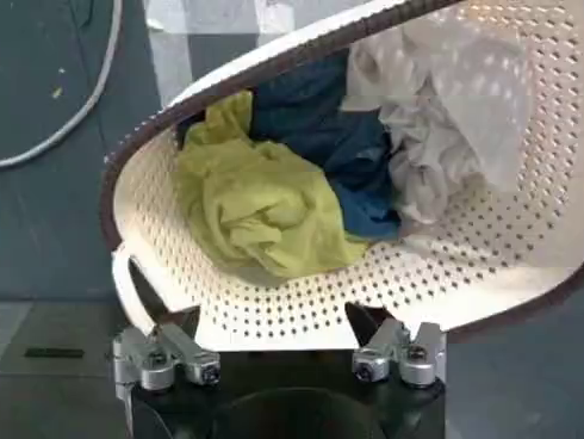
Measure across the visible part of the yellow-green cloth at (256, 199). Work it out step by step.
Real span ≈ 16.4 cm
Opposite edges: (194, 238), (314, 164)
Apparent span = √((314 - 194)² + (238 - 164)²) = 141 px
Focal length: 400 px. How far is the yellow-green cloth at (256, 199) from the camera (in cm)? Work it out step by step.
Depth = focal length × real span / apparent span = 400 × 16.4 / 141 = 46.5 cm
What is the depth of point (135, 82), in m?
0.539
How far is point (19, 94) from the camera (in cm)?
53.9
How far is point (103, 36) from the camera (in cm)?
50.9
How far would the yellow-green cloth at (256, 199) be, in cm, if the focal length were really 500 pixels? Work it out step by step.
Depth = focal length × real span / apparent span = 500 × 16.4 / 141 = 58.2 cm
